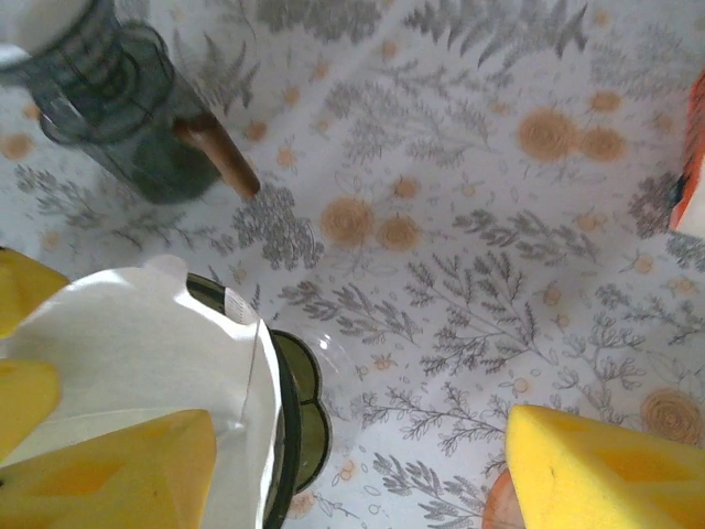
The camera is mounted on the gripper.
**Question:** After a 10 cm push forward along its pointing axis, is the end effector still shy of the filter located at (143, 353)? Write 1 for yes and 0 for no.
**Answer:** 0

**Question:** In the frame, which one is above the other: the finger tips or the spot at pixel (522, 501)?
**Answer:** the finger tips

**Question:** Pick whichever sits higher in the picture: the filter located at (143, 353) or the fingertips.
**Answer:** the filter located at (143, 353)

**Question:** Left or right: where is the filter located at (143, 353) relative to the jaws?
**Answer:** left

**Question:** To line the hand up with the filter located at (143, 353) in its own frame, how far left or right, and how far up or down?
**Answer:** 7.9 cm to the left, 2.4 cm down

